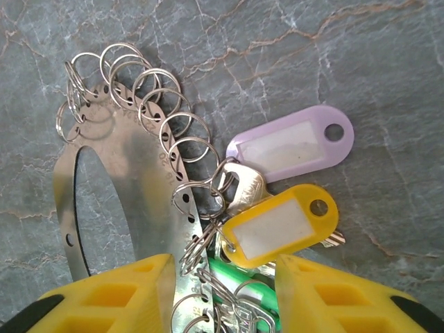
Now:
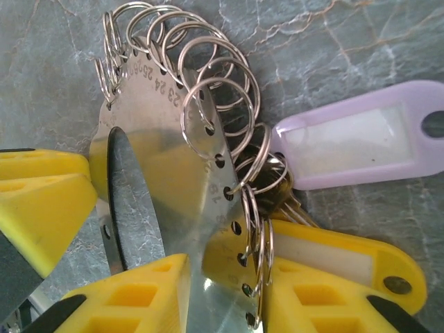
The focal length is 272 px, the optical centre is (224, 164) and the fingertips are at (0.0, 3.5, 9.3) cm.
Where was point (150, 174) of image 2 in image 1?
[117, 178]
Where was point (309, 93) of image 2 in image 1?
[219, 109]
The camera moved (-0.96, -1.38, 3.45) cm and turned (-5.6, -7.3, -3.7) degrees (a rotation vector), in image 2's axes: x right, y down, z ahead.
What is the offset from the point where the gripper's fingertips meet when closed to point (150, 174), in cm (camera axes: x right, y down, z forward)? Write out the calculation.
In image 1: (117, 178)
Lens distortion: small
With the camera's turn undone = (117, 178) rotated by (5.6, 7.3, 3.7) degrees = (155, 146)
Disparity in y = 146 − 174 = -28 px
Pixels from centre = 146 − 164 = -18 px
Depth = (focal length × move down − pixels from centre × move ahead) ÷ disparity = (272 × (-1.38) − (-18) × 3.45) ÷ (-28) = (-375.36 − (-62.1)) ÷ (-28) = -313.26 ÷ (-28) = 11.2 cm
Right of the camera = (x − centre x) × depth ÷ focal length = (150 − 224) × 11.2 ÷ 272 = -3.0 cm
Down from the camera = (y − centre y) × depth ÷ focal length = (174 − 164) × 11.2 ÷ 272 = 0.4 cm
From the fingertips = (right, down, depth) − fingertips = (-3.0, 0.4, 11.2) − (0.0, 3.5, 9.3) = (-3.0, -3.1, 1.9) cm
Is that point where the fingertips would close? no
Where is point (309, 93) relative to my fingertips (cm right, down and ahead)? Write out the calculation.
In image 1: (219, 109)
Lens distortion: small
With the camera's turn undone = (219, 109) rotated by (5.6, 7.3, 3.7) degrees = (259, 81)
Disparity in x = 259 − 309 = -50 px
Pixels from centre = 259 − 224 = 35 px
Depth = (focal length × move right − pixels from centre × move ahead) ÷ disparity = (272 × (-0.96) − 35 × 3.45) ÷ (-50) = (-261.12 − 120.75) ÷ (-50) = -381.87 ÷ (-50) = 7.6 cm
Right of the camera = (x − centre x) × depth ÷ focal length = (309 − 224) × 7.6 ÷ 272 = 2.4 cm
Down from the camera = (y − centre y) × depth ÷ focal length = (93 − 164) × 7.6 ÷ 272 = -2.0 cm
From the fingertips = (right, down, depth) − fingertips = (2.4, -2.0, 7.6) − (0.0, 3.5, 9.3) = (2.4, -5.5, -1.7) cm
Is that point where the fingertips would close? no
